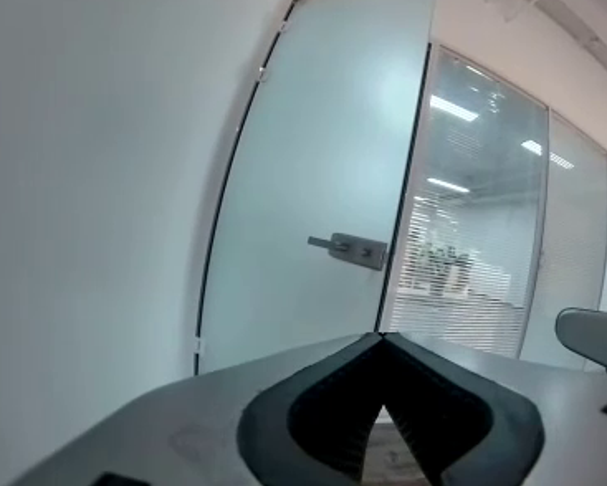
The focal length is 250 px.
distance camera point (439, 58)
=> 1.093 metres
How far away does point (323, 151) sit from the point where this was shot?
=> 0.772 metres
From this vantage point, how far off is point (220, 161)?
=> 1.123 metres
